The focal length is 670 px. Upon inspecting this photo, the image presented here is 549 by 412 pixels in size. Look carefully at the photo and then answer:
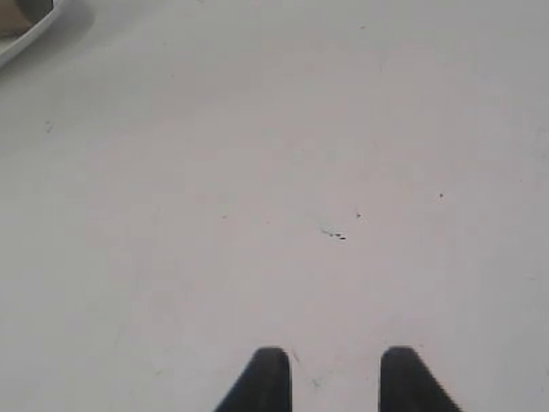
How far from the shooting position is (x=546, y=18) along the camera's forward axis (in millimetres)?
399

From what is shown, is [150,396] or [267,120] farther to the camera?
[267,120]

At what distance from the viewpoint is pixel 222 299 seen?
0.307 metres

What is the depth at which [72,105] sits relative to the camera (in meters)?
0.487

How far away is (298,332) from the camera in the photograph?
11.07 inches

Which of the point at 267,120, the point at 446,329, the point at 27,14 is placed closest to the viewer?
the point at 446,329

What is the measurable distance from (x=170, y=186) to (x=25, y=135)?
14.9 centimetres

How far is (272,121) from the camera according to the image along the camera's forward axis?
402mm

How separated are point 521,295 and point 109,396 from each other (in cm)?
17.6

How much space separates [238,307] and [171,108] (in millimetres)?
188

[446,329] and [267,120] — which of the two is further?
[267,120]

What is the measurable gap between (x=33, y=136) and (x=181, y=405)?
0.867 ft

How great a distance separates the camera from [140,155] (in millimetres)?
414

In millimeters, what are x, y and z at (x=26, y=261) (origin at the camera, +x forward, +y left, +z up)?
(370, 132, -30)

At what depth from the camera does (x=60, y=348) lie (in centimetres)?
31.6

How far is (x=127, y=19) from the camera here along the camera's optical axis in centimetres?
56.9

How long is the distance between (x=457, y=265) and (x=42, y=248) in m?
0.224

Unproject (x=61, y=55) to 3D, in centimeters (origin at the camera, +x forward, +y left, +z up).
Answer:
(55.4, 16.9, 12.0)

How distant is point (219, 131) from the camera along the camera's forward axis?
40.9 centimetres

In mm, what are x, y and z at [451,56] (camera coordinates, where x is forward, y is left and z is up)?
(398, -107, 90)

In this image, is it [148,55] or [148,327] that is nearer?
[148,327]

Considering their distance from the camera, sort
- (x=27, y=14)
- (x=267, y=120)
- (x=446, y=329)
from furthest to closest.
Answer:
1. (x=27, y=14)
2. (x=267, y=120)
3. (x=446, y=329)

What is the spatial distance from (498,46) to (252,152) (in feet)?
0.522
